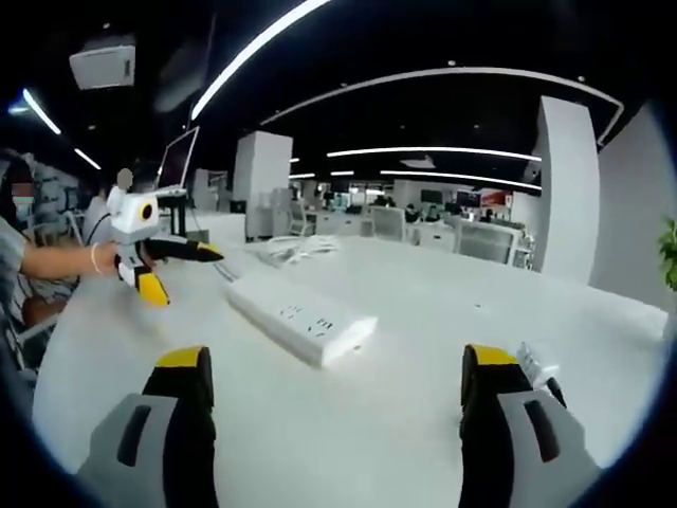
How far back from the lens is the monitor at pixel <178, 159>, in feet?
2.1 ft
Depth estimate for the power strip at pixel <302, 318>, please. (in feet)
0.7 ft
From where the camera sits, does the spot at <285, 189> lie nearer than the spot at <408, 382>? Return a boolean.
false
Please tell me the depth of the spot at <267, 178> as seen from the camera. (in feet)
13.9 ft
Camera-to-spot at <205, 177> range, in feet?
15.3 ft
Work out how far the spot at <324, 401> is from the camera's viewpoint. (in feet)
0.5 ft
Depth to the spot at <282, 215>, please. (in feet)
12.7 ft
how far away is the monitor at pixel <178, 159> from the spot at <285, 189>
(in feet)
11.1 ft
